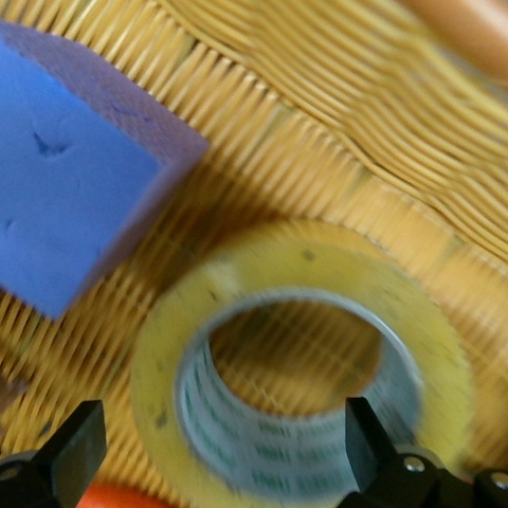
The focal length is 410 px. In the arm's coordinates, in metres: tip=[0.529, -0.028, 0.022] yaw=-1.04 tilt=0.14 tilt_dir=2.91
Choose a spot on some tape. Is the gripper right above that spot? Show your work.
Tape: at (223, 452)
Where the gripper would land: (232, 379)
Error right in the image ≈ 0.000 m
Error up in the image ≈ -0.013 m
Image right, in the arm's axes = (cos(yaw), sin(yaw)) = (cos(-1.04), sin(-1.04)) = (0.506, -0.862)
Image up, in the arm's axes = (-sin(yaw), cos(yaw)) = (0.862, 0.506)
Move = error right · image right + error up · image up = 0.000 · (0.506, -0.862) + (-0.013) · (0.862, 0.506) = (-0.011, -0.007) m
New position = tip + move = (0.529, -0.028) + (-0.011, -0.007) = (0.518, -0.035) m
Distance to move = √((-0.011)² + (-0.007)²) = 0.013 m
Lined up (within 0.02 m)? 0.013 < 0.02, so yes
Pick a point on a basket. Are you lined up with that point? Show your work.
Basket: at (339, 111)
Where the gripper would land: (232, 379)
Error right in the image ≈ 0.041 m
Error up in the image ≈ 0.112 m
Image right, in the arm's axes = (cos(yaw), sin(yaw)) = (cos(-1.04), sin(-1.04)) = (0.506, -0.862)
Image up, in the arm's axes = (-sin(yaw), cos(yaw)) = (0.862, 0.506)
Move = error right · image right + error up · image up = 0.041 · (0.506, -0.862) + 0.112 · (0.862, 0.506) = (0.117, 0.021) m
New position = tip + move = (0.529, -0.028) + (0.117, 0.021) = (0.646, -0.007) m
Distance to move = √(0.117² + 0.021²) = 0.119 m
Lined up (within 0.02 m)? 0.119 ≥ 0.02, so no
